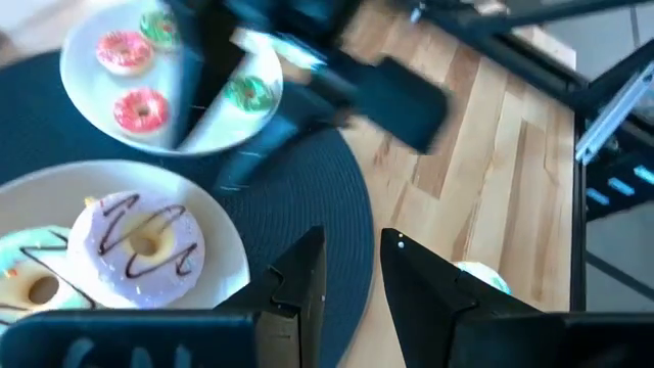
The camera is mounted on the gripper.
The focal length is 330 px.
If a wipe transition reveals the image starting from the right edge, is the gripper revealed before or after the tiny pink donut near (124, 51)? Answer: before
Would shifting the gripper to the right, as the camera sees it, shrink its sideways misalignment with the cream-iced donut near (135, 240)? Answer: no
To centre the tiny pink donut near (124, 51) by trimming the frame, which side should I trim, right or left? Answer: right
